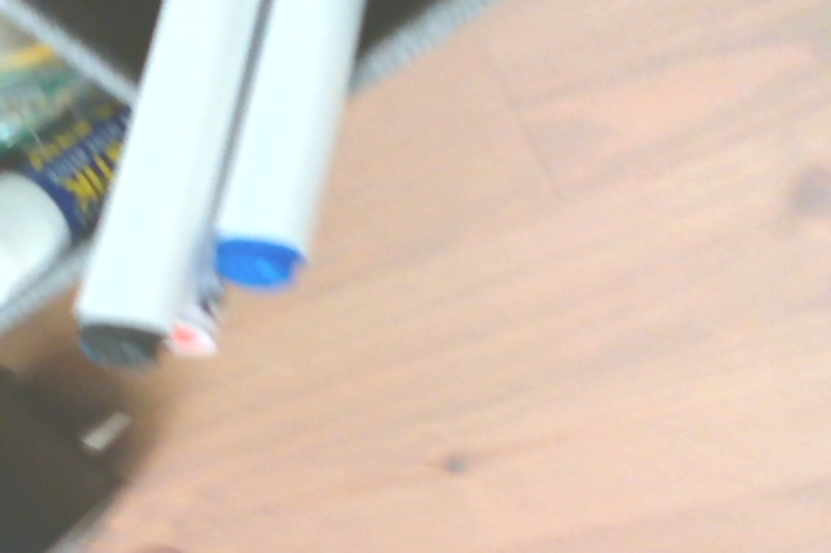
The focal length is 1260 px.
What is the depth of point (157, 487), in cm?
37.4
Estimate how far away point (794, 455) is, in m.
0.299
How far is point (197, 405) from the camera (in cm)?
35.2
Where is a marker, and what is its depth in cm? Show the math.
Pixel: (318, 5)
Opposite edges: (264, 43), (351, 64)
Size in the image = √((351 − 264)² + (64 − 43)²) = 89 px
Actual size ≈ 1.5 cm
Depth = focal length × actual size / size in the image = 1260 × 1.5 / 89 = 21.2 cm
